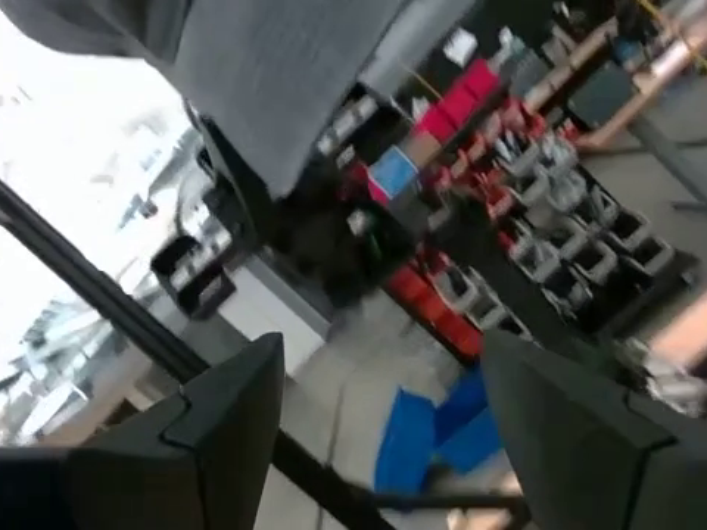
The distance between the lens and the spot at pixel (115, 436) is 58 mm.
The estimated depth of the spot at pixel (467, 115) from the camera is 2159 mm.
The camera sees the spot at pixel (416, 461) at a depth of 2433 mm.
